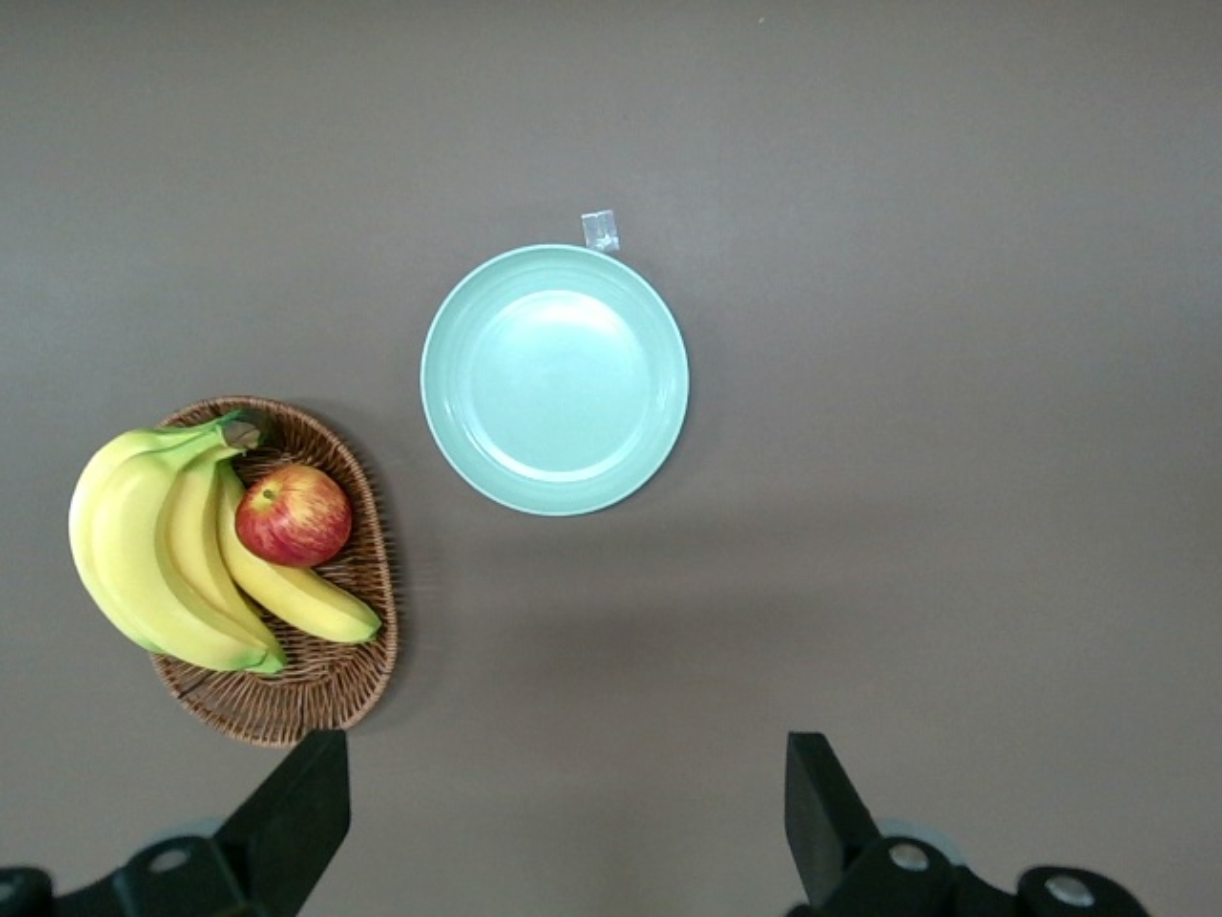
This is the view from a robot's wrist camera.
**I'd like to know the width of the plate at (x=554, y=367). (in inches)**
Around 7.6 in across.

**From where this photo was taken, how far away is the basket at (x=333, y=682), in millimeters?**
Estimated at 585 mm.

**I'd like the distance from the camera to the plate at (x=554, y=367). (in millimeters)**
Somewhere near 556 mm.

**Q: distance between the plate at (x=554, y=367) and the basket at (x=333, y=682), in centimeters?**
Roughly 30.5 cm in a straight line.

